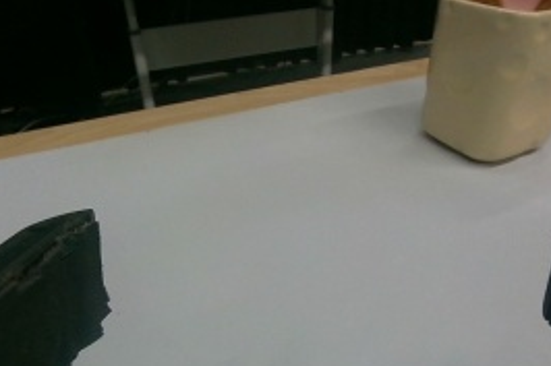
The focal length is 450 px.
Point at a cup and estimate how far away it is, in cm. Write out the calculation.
Position in the image: (506, 75)
Edges: (492, 160), (516, 12)
Apparent size = sqrt((516 - 492)**2 + (160 - 12)**2) = 150 px
Actual size ~ 10.3 cm
Depth = focal length * actual size / apparent size = 450 * 10.3 / 150 = 30.9 cm
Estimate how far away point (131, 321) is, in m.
0.226
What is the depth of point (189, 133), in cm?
39.7
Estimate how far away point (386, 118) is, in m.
0.414
